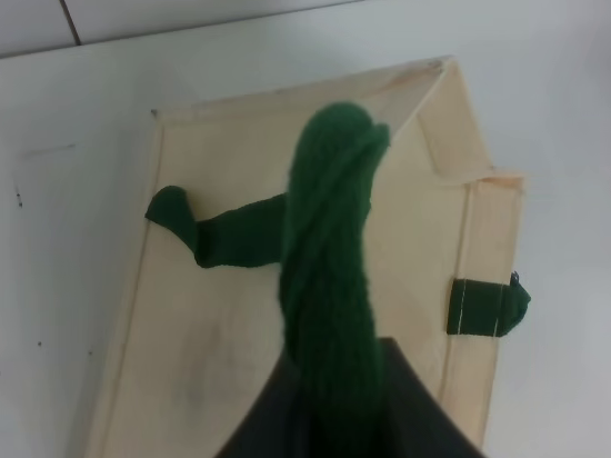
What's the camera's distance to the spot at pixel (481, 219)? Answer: around 50.5 cm
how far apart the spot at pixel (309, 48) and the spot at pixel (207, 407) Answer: around 28.4 cm
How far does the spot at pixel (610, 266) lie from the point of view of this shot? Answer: around 52.8 cm
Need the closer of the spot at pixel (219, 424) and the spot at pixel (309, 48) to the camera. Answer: the spot at pixel (219, 424)
